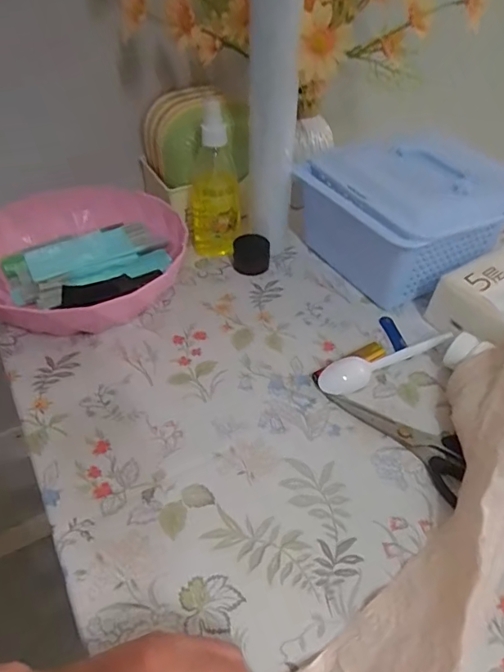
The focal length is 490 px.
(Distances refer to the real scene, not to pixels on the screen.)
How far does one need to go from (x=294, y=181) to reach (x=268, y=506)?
0.372m

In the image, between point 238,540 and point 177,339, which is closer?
point 238,540

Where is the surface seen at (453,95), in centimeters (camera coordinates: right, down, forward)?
(22.9, -27.3, 55.1)

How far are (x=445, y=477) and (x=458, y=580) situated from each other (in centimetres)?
9.2

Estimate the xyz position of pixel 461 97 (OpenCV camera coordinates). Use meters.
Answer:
(0.240, -0.273, 0.556)

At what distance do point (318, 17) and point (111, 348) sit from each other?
0.373 metres

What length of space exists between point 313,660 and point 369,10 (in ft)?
2.089

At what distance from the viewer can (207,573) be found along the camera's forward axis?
340mm

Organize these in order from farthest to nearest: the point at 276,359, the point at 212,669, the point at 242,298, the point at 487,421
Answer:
the point at 242,298 > the point at 276,359 > the point at 487,421 > the point at 212,669

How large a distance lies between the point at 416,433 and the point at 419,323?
154 mm

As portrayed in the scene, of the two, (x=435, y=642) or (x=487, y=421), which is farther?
(x=487, y=421)

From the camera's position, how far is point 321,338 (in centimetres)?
51.2

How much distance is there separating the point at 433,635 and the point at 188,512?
0.183m

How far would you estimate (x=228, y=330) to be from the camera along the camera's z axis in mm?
520

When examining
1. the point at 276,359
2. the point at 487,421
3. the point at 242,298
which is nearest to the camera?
the point at 487,421

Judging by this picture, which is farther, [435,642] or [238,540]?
[238,540]

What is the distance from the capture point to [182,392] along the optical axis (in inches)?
17.96

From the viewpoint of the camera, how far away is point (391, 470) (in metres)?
0.402

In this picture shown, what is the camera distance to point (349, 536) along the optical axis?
36.0 cm

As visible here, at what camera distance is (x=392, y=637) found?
1.002 ft

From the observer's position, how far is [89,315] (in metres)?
0.470

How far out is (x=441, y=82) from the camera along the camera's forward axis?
546 millimetres

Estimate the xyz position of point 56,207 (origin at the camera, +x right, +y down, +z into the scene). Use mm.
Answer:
(-251, -165, 621)
